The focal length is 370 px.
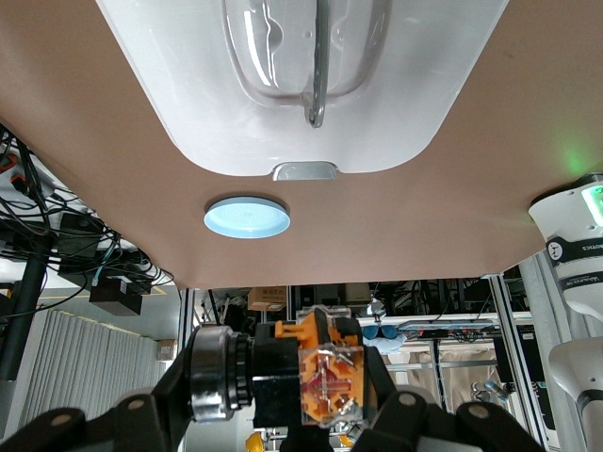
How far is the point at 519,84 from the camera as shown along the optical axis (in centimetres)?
47.2

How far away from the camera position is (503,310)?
143.3 cm

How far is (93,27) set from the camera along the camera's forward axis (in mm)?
378

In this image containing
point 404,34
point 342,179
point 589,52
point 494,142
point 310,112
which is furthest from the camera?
point 342,179

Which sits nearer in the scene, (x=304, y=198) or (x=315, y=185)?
(x=315, y=185)

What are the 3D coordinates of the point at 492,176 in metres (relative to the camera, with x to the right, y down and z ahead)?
(0.357, -0.096, 0.686)

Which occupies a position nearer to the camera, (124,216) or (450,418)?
(450,418)

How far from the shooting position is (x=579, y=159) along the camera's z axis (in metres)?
0.643

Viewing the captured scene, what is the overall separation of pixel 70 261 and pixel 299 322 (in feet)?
3.344

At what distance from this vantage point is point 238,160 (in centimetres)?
33.9

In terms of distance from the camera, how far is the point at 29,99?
1.523 feet

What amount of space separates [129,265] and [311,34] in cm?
98.4

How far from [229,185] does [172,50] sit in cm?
46.2

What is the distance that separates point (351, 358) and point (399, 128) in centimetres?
22.8

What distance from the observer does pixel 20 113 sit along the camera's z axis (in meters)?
0.486

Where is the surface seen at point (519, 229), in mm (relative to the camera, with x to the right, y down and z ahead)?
(556, 5, 932)

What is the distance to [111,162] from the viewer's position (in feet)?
1.976

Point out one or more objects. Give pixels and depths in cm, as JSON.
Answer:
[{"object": "switch", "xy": [311, 377], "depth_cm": 13.3}]
